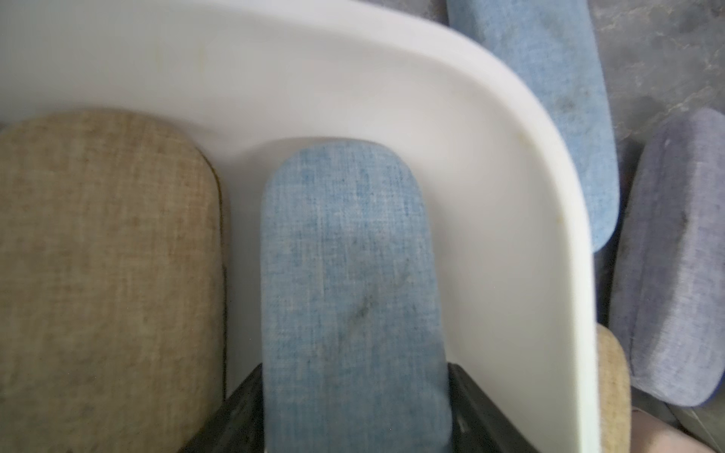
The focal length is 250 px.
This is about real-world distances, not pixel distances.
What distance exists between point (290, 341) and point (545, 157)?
81 millimetres

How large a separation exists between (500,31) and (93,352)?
0.180m

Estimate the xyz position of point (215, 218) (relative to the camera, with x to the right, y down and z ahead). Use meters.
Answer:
(-0.045, -0.003, 0.078)

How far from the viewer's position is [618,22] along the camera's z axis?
6.88 inches

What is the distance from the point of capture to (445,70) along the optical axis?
58 mm

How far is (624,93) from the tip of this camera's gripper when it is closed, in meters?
0.241

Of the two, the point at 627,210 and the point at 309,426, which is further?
the point at 627,210

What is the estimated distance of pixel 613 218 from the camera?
0.120m

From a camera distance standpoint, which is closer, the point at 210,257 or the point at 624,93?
the point at 210,257

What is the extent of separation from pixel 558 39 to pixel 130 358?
193mm

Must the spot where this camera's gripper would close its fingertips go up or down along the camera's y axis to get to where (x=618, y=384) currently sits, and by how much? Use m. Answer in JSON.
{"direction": "down", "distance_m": 0.022}

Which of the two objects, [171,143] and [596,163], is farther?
[596,163]

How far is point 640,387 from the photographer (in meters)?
0.139

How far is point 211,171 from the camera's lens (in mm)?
81

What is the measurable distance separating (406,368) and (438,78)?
0.243ft

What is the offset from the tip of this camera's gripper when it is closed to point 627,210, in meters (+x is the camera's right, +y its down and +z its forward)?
(0.171, -0.061, 0.066)

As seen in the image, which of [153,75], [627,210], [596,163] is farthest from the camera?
[627,210]

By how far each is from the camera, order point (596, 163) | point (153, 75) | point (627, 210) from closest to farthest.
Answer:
point (153, 75) → point (596, 163) → point (627, 210)

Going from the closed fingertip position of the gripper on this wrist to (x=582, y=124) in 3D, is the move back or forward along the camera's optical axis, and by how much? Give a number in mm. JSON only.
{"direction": "forward", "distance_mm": 20}

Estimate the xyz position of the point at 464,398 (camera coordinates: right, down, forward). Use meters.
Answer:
(0.031, 0.048, 0.076)

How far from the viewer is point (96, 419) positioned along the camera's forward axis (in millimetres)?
63

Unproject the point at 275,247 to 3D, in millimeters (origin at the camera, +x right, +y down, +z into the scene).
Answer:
(-26, 5, 78)

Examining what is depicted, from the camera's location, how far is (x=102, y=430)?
2.50 inches

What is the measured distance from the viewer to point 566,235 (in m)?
0.065

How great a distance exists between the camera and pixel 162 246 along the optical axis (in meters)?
0.070

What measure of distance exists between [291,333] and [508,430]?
6.1cm

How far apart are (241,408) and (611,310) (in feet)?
0.674
